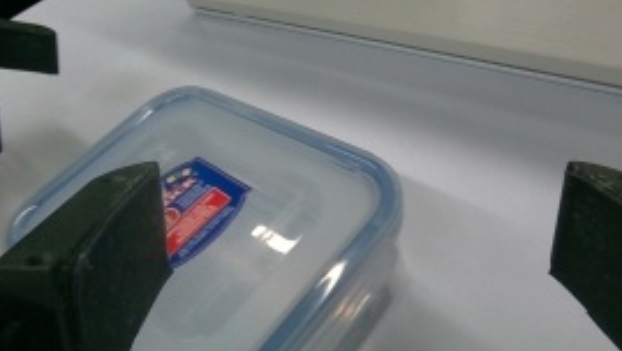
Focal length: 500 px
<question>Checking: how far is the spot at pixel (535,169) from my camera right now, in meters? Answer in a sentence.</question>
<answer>The spot at pixel (535,169) has a depth from the camera of 0.189 m.</answer>
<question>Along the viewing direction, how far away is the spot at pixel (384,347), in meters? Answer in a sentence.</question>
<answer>From the lens, the spot at pixel (384,347) is about 0.162 m away.</answer>
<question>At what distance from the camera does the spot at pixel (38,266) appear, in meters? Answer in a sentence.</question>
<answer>The spot at pixel (38,266) is at a depth of 0.066 m.</answer>
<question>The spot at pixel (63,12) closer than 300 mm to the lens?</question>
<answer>No.</answer>
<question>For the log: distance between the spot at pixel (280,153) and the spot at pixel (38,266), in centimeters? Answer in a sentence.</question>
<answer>The estimated distance from the spot at pixel (38,266) to the spot at pixel (280,153) is 9.8 cm.</answer>
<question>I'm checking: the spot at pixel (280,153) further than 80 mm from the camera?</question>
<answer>Yes.</answer>
